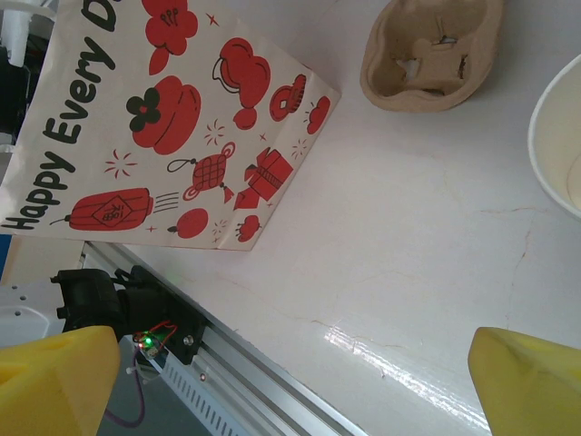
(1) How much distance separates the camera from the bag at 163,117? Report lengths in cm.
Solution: roughly 25.8 centimeters
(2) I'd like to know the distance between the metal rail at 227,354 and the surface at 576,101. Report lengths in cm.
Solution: roughly 41.1 centimeters
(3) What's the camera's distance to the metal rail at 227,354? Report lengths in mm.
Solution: roughly 439 millimeters
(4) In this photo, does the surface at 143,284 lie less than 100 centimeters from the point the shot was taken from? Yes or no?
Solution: yes
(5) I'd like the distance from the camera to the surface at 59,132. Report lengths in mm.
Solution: roughly 227 millimeters
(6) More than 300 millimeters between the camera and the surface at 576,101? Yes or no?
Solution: no
